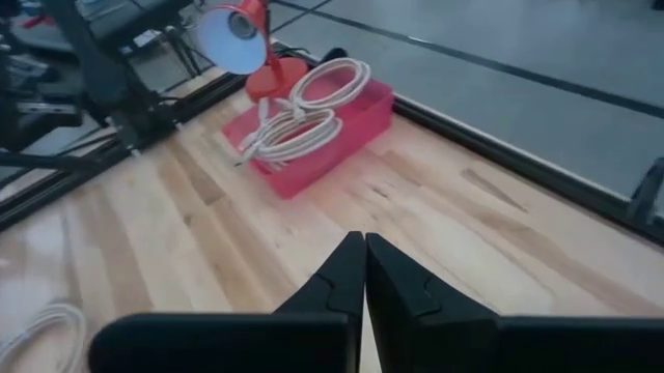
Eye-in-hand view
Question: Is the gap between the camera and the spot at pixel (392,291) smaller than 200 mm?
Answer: yes

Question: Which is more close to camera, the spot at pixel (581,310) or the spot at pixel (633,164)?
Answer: the spot at pixel (581,310)

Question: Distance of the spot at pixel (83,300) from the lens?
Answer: 498 mm

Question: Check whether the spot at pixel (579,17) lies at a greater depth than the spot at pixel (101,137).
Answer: yes

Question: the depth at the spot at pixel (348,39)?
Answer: 2850 mm

